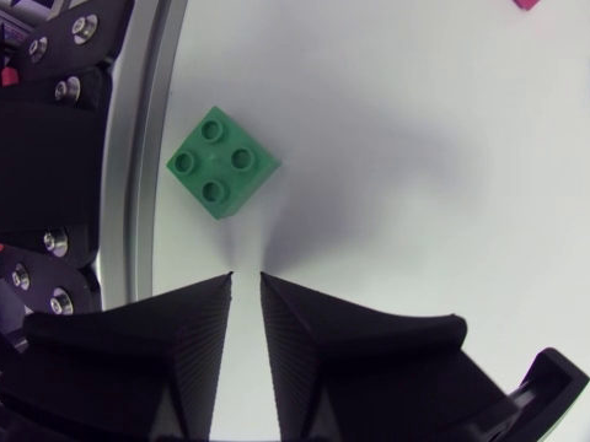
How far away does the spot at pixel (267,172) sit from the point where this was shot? About 10.7 cm
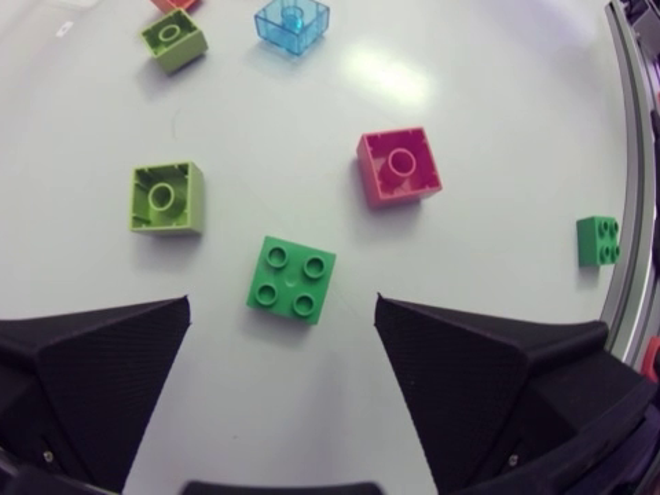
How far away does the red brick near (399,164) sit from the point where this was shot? About 14.1 cm
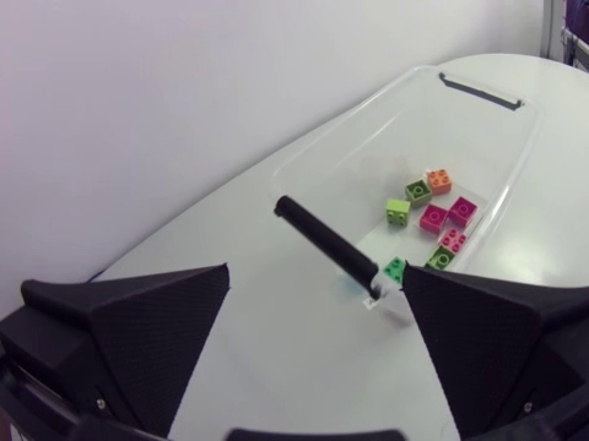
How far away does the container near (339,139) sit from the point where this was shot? About 28.6 cm
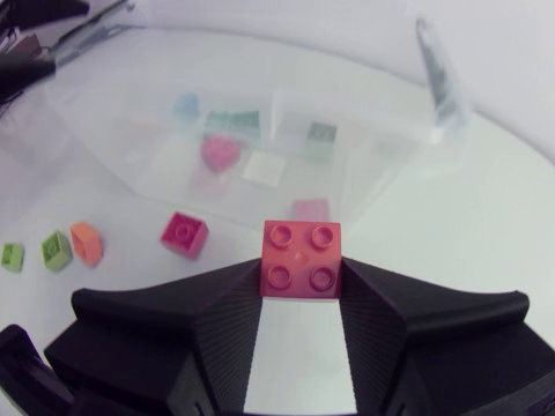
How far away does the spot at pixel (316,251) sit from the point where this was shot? About 9.7 cm
